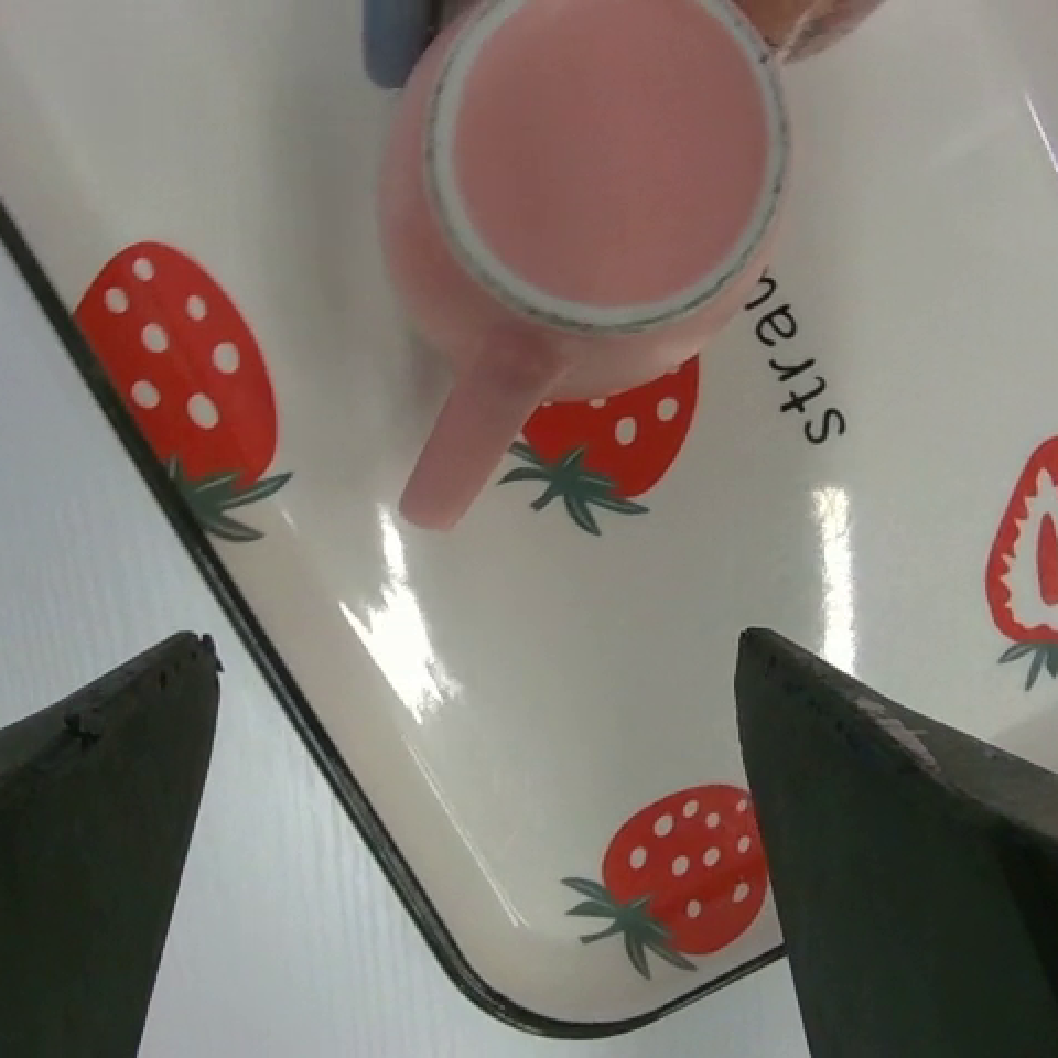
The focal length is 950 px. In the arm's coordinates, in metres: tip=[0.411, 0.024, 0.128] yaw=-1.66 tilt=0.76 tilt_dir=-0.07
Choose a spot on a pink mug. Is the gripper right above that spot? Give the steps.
Pink mug: at (609, 166)
Where the gripper would land: (481, 550)
Gap right in the image: about 0.021 m
Gap up in the image: about 0.074 m
Image right, in the arm's axes = (cos(yaw), sin(yaw)) = (cos(-1.66), sin(-1.66)) = (-0.089, -0.996)
Image up, in the arm's axes = (-sin(yaw), cos(yaw)) = (0.996, -0.089)
Move = gap right * image right + gap up * image up = 0.021 * (-0.089, -0.996) + 0.074 * (0.996, -0.089) = (0.072, -0.028) m
New position = tip + move = (0.411, 0.024) + (0.072, -0.028) = (0.483, -0.004) m
Distance to move = sqrt(0.072^2 + (-0.028)^2) = 0.077 m
Lined up (within 0.02 m)? 0.077 >= 0.02, so no
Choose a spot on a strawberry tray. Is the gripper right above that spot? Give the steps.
Strawberry tray: at (946, 265)
Where the gripper would land: (481, 550)
Gap right in the image: about 0.123 m
Gap up in the image: about 0.075 m
Image right, in the arm's axes = (cos(yaw), sin(yaw)) = (cos(-1.66), sin(-1.66)) = (-0.089, -0.996)
Image up, in the arm's axes = (-sin(yaw), cos(yaw)) = (0.996, -0.089)
Move = gap right * image right + gap up * image up = 0.123 * (-0.089, -0.996) + 0.075 * (0.996, -0.089) = (0.064, -0.129) m
New position = tip + move = (0.411, 0.024) + (0.064, -0.129) = (0.475, -0.105) m
Distance to move = sqrt(0.064^2 + (-0.129)^2) = 0.144 m
Lined up (within 0.02 m)? 0.144 >= 0.02, so no
